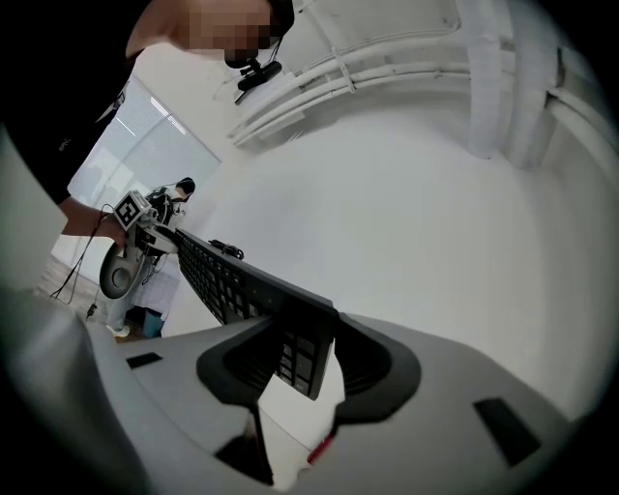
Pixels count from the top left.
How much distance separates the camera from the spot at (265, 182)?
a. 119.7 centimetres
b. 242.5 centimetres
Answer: a
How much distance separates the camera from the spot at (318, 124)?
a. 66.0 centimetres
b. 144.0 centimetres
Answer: b
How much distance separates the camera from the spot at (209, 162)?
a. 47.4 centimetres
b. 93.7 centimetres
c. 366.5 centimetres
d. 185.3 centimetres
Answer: d
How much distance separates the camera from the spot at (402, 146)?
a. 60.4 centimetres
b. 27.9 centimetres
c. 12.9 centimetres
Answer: a
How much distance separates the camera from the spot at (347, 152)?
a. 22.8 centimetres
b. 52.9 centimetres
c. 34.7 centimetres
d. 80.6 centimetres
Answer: d
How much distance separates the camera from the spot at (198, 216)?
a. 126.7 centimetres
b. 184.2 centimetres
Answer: b
